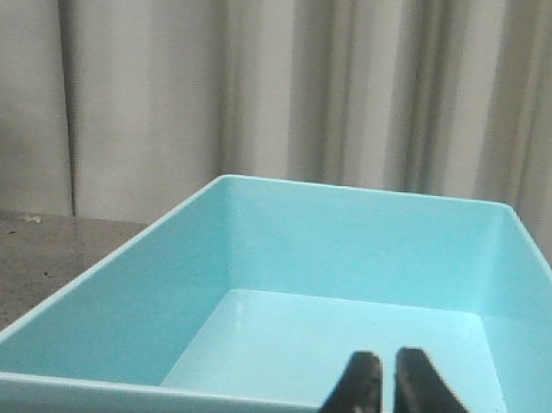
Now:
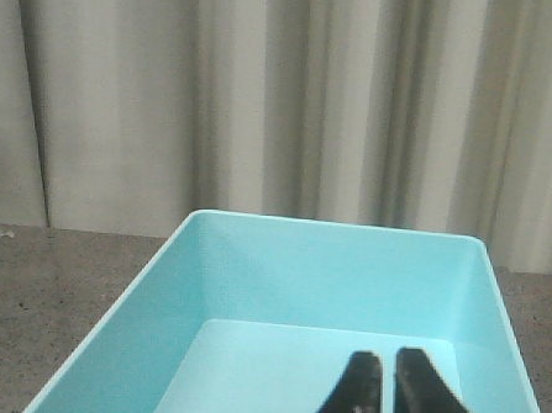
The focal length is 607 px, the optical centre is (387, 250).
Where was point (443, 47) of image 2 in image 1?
[464, 35]
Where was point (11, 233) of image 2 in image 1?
[38, 219]
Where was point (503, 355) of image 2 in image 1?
[536, 286]
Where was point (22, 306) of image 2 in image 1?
[47, 277]
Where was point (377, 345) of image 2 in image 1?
[402, 315]
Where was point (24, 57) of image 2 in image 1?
[60, 47]
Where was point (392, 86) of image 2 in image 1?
[414, 74]
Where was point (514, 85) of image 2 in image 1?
[533, 74]
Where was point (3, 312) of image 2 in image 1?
[27, 281]
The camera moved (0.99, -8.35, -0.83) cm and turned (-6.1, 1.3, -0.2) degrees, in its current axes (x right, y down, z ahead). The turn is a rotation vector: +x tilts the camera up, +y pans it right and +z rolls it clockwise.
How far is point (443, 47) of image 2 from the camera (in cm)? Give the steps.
Match in image 1: (464, 35)
Lens distortion: small
Corrected for the turn = (464, 35) rotated by (6.1, -1.3, 0.2) degrees = (454, -40)
Disparity in y = -40 - 47 = -87 px
Pixels from centre = -40 - 250 = -290 px
Depth = (focal length × move down - pixels from centre × move ahead) / disparity = (607 × (-8.35) - (-290) × (-0.83)) / (-87) = (-5068.45 - 240.7) / (-87) = -5309.15 / (-87) = 61.0 cm
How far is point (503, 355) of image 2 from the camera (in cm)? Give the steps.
Match in image 1: (536, 286)
Lens distortion: small
Corrected for the turn = (536, 286) rotated by (6.1, -1.3, 0.2) degrees = (521, 222)
Disparity in y = 222 - 355 = -133 px
Pixels from centre = 222 - 250 = -28 px
Depth = (focal length × move down - pixels from centre × move ahead) / disparity = (607 × (-8.35) - (-28) × (-0.83)) / (-133) = (-5068.45 - 23.24) / (-133) = -5091.69 / (-133) = 38.3 cm
